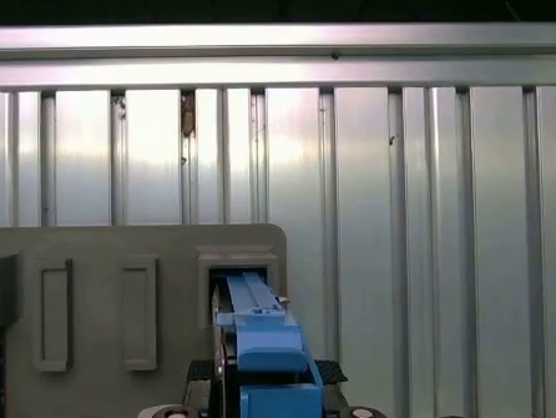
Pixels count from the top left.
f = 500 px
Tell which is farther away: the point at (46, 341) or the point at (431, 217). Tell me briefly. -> I'd go with the point at (431, 217).
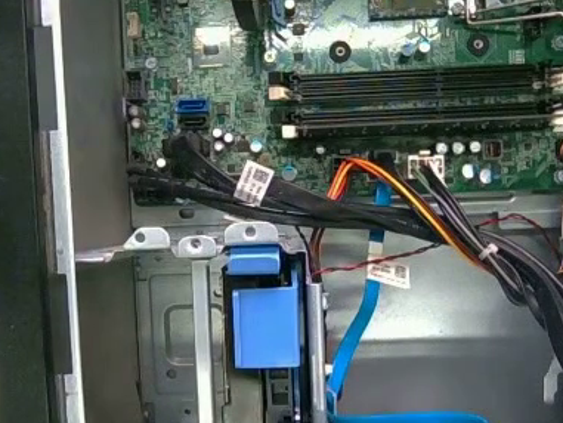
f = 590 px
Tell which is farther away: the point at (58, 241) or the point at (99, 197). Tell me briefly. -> I'd go with the point at (99, 197).
